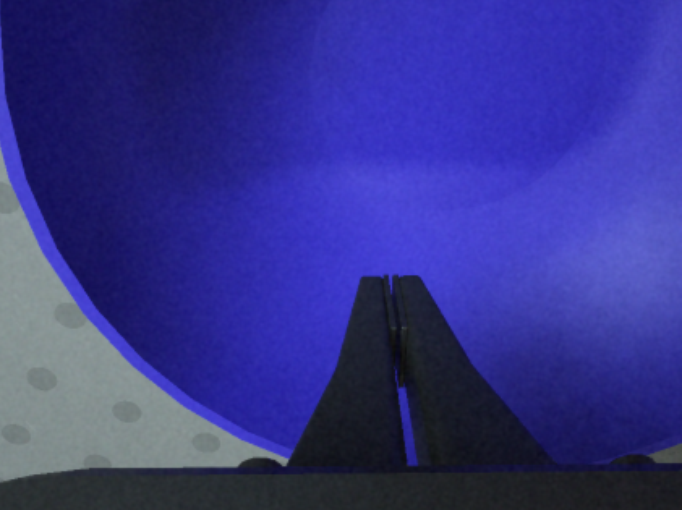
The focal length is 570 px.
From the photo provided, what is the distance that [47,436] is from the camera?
0.200 m

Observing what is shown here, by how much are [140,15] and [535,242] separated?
11.1 cm

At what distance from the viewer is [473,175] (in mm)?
146

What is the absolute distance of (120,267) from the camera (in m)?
0.119

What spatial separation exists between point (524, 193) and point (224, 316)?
0.082 metres

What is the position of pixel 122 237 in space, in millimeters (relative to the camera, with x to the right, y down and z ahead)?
(-46, -4, 119)

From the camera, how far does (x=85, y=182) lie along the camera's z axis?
0.110 m

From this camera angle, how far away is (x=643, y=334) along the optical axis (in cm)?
14.3

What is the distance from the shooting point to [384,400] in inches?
3.05

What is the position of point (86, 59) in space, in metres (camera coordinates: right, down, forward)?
(-0.047, -0.037, 0.103)

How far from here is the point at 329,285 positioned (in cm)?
15.1

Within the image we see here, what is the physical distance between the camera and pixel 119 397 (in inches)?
7.51
